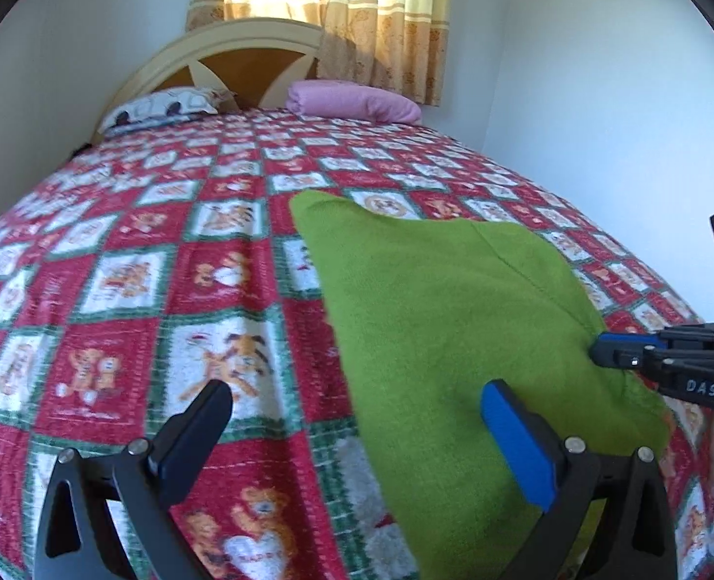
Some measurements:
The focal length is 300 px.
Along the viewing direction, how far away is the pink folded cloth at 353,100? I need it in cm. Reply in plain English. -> Looking through the camera, the pink folded cloth at 353,100 is about 102.2 centimetres away.
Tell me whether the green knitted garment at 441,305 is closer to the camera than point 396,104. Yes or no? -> yes
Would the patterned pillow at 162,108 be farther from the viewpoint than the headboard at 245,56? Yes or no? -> no
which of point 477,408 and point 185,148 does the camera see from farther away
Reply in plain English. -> Ranking point 477,408 and point 185,148 by depth, the farther comes out as point 185,148.
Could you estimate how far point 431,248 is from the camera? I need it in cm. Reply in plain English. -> The distance from the camera to point 431,248 is 21.1 centimetres.
